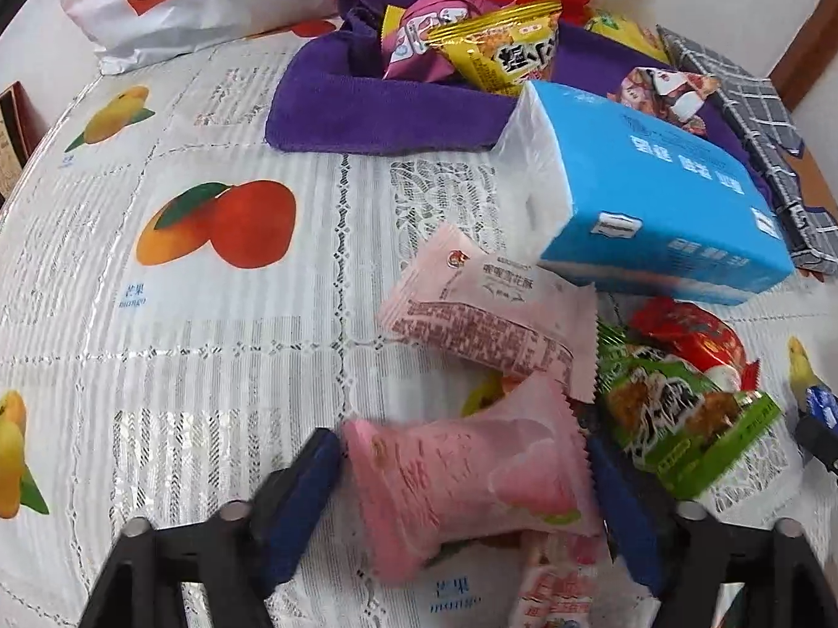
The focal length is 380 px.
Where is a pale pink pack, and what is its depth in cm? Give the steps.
Pixel: (486, 312)
Endpoints: (401, 274), (595, 339)
Apparent span = sqrt((595 - 401)^2 + (339 - 274)^2) = 205 px
Physical span ≈ 7.7 cm
Depth = focal length * physical span / apparent span = 380 * 7.7 / 205 = 14.3 cm
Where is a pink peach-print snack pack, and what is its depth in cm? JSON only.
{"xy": [443, 491], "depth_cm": 9.6}
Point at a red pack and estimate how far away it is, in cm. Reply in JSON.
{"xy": [696, 338], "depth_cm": 13.9}
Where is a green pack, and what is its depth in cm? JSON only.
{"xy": [672, 417], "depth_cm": 10.4}
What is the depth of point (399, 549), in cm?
9.2
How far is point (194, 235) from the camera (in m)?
0.135
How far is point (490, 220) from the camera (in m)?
0.173
